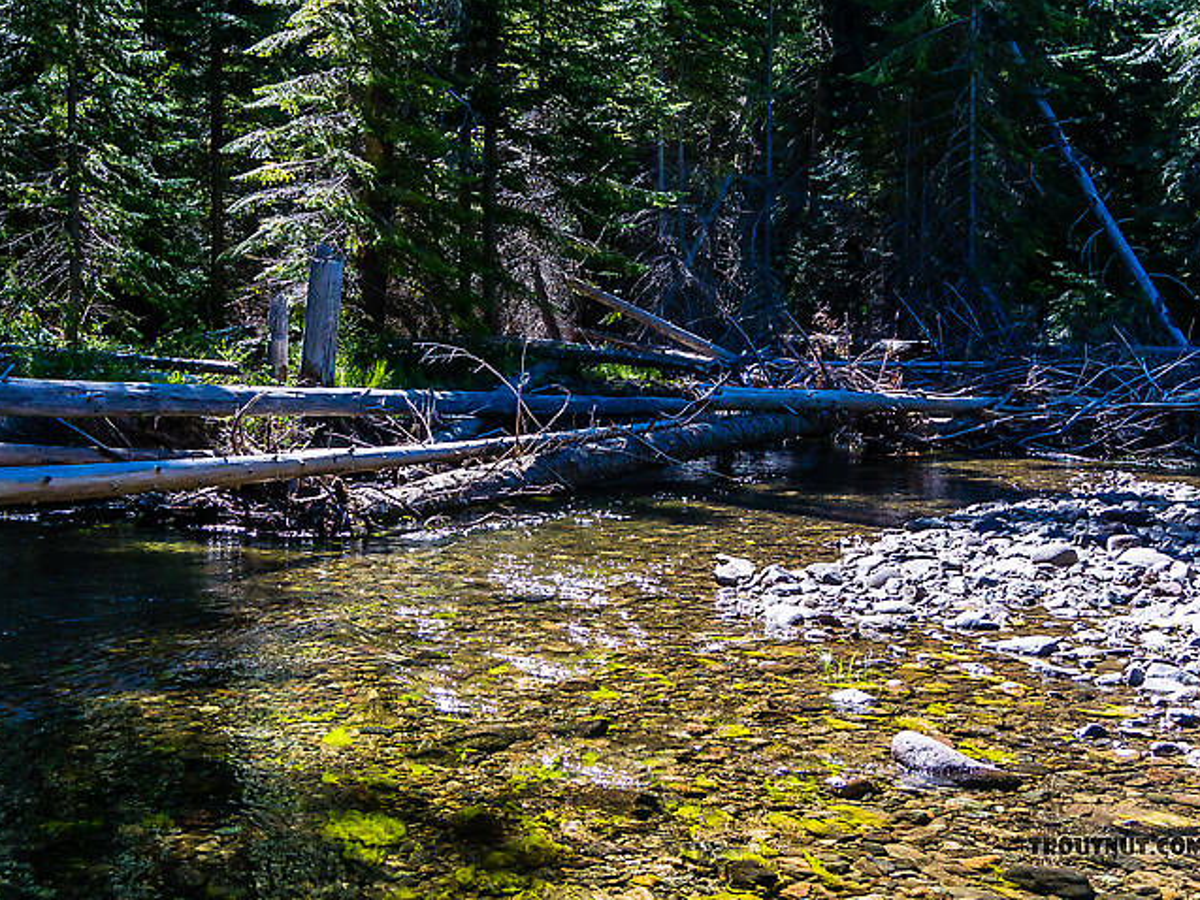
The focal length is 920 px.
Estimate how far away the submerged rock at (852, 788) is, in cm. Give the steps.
Endpoints: (827, 787), (879, 789)
Physical size ≈ 20.5 cm
Apparent size = √((879 − 827)² + (789 − 787)²) = 52 px
Distance from the camera = focal length × physical size / apparent size = 920 × 20.5 / 52 = 362.7 cm
